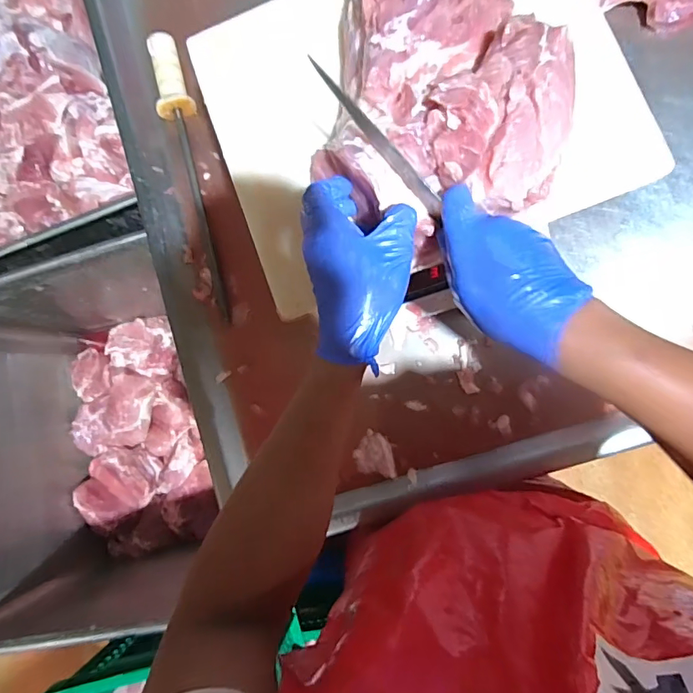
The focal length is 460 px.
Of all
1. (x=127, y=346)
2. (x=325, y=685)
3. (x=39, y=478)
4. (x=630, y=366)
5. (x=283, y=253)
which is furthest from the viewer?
(x=127, y=346)

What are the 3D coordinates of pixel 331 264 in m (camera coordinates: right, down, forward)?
(-0.011, -0.059, 0.335)

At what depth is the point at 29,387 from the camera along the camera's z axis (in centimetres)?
112.3

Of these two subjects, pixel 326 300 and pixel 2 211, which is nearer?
pixel 326 300

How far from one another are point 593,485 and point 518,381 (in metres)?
1.00

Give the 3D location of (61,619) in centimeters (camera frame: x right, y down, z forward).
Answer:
(-60.8, 58.3, 99.1)

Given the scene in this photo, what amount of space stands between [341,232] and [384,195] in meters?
0.06

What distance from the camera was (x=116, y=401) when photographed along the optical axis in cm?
119.0

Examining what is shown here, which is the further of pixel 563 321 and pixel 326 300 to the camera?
pixel 326 300

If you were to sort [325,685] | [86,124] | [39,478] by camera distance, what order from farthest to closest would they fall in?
[39,478], [86,124], [325,685]

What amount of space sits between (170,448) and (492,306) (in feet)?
3.64

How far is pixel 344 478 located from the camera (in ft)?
1.93

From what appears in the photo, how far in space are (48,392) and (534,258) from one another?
4.047ft

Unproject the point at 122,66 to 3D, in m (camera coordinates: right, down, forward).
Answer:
(-0.316, -0.395, 0.655)

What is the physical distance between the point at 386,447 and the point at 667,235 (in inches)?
17.22

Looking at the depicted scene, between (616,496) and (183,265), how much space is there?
1.35 meters

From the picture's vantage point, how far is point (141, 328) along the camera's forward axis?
1.27m

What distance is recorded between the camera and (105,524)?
3.829 feet

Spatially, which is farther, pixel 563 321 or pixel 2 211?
pixel 2 211

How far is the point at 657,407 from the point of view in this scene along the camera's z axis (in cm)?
29.0

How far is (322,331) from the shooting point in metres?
0.34

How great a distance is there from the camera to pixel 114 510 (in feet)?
3.87

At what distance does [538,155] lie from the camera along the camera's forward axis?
0.37 meters
